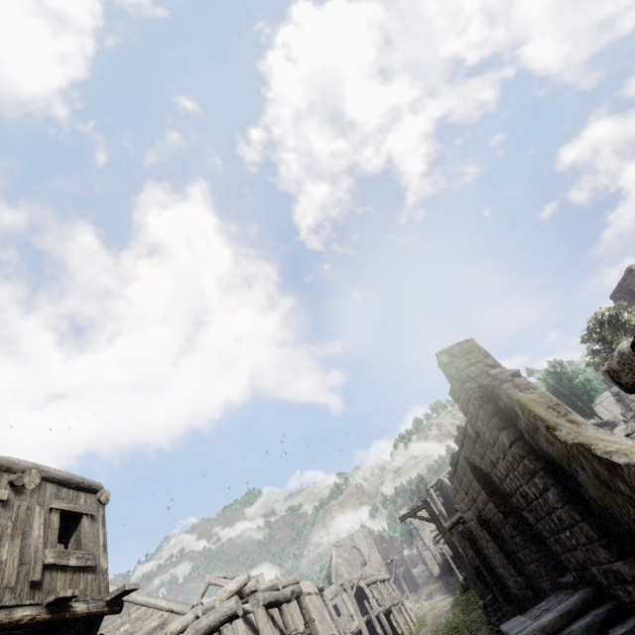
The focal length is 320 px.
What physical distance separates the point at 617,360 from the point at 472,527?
16.8 m

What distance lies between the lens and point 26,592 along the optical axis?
6.31 m

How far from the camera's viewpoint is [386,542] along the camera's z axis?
65.8 m

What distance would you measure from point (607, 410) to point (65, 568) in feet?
200

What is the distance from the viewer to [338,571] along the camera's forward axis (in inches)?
1227

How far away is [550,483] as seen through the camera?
7113mm

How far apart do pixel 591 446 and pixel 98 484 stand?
12.3 meters

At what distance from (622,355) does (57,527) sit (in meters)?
11.5

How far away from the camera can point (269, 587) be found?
46.7ft

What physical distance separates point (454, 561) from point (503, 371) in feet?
234

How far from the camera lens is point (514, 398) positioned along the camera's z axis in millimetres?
7395

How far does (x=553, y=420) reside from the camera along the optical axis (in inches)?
263

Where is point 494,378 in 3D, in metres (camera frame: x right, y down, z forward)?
(4.51, 1.56, 8.09)

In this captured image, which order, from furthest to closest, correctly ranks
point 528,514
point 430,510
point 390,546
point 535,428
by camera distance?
point 390,546, point 430,510, point 528,514, point 535,428

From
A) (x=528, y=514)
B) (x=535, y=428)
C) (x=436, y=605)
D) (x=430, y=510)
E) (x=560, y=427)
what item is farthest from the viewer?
(x=436, y=605)

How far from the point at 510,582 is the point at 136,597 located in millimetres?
16799

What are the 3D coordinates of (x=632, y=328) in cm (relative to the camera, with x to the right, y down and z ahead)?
(2274, 82, 2292)

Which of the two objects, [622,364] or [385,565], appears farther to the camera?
[385,565]

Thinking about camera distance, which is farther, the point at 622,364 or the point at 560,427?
the point at 560,427

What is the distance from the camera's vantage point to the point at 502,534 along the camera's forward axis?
12719 millimetres

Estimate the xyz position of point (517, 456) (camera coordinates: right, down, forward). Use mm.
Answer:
(4976, 3470, 7902)

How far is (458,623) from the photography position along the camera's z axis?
1812cm
